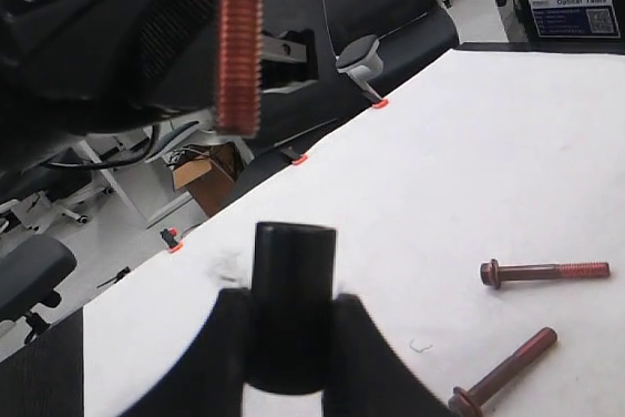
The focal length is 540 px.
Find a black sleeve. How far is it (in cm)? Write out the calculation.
Location: (295, 303)
Edges: (285, 394), (296, 223)
Size in pixels = √((296 − 285)² + (394 − 223)²) = 171 px
Real size ≈ 3.3 cm
Distance = focal length × real size ÷ size in pixels = 540 × 3.3 ÷ 171 = 10.4 cm
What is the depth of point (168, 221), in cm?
277.9
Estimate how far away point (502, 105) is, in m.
0.57
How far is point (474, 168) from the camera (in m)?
0.50
